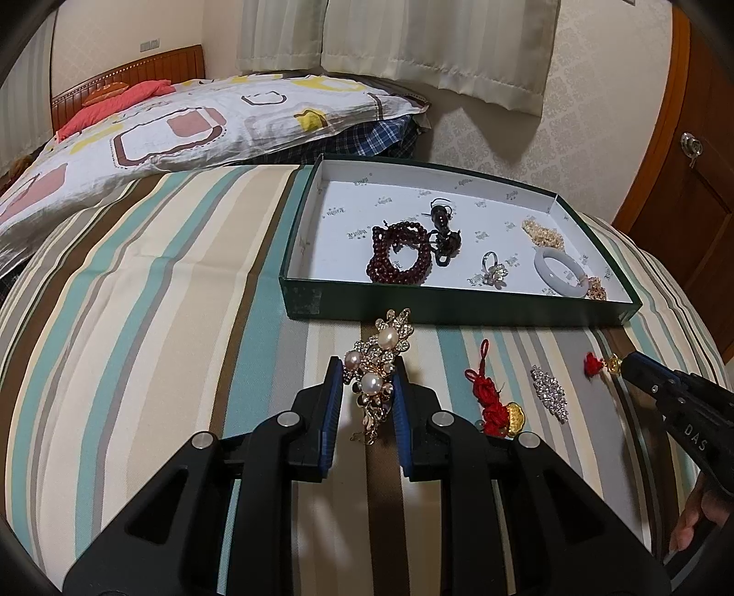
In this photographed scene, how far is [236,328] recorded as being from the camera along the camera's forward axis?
163mm

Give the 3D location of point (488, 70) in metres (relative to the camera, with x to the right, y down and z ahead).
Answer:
(0.338, -0.621, 0.535)

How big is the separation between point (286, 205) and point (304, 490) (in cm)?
24.9

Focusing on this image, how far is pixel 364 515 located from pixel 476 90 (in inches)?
36.28

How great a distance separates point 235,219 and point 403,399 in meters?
0.233

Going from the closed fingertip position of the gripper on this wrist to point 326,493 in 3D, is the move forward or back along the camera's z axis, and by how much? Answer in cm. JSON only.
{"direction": "back", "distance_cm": 2.4}

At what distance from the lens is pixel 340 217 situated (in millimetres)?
258

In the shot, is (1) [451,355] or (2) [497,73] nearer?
(1) [451,355]

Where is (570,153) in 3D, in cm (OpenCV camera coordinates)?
(59.4, -41.4, 58.1)

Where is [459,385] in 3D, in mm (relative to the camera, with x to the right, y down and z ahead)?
(55, 53, 155)

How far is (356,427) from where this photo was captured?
132 mm

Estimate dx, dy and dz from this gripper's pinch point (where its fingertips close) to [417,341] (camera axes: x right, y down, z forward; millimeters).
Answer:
(32, -6, 43)

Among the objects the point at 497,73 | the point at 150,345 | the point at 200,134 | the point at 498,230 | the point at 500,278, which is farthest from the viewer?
the point at 497,73

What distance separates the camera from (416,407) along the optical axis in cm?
8.2

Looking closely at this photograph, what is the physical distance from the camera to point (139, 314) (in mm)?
156

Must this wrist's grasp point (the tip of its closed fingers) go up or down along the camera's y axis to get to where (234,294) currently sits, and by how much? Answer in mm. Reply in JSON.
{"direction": "up", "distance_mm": 35}

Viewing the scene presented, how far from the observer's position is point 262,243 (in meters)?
0.221

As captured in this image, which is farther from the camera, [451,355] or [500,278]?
[500,278]

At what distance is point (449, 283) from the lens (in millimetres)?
213

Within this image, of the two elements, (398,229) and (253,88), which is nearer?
(398,229)

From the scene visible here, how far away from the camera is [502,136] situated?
70.1 centimetres

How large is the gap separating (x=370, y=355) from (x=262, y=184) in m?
0.269

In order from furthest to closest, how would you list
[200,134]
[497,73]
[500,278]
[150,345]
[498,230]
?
1. [497,73]
2. [200,134]
3. [498,230]
4. [500,278]
5. [150,345]

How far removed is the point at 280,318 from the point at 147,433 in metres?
0.112

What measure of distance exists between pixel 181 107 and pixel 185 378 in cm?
76.9

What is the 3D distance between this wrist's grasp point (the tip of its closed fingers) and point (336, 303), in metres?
0.048

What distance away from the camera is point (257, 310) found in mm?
175
